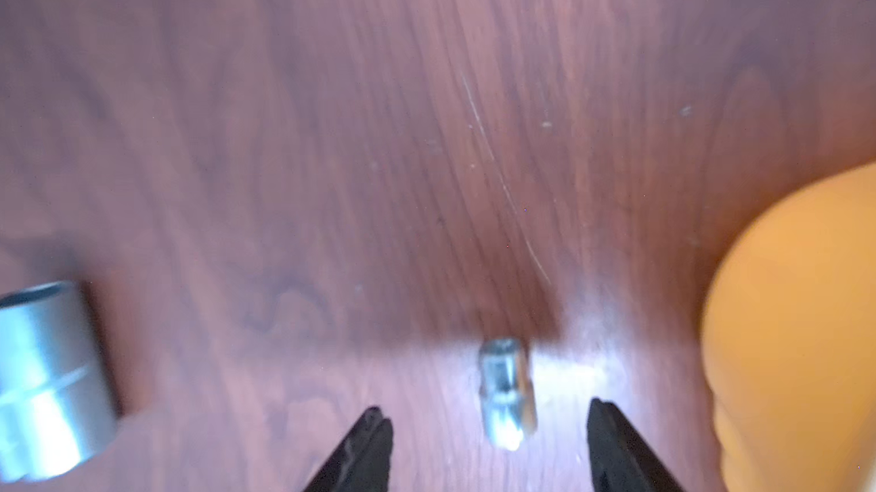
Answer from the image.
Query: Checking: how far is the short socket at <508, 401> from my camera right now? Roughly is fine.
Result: 11 cm
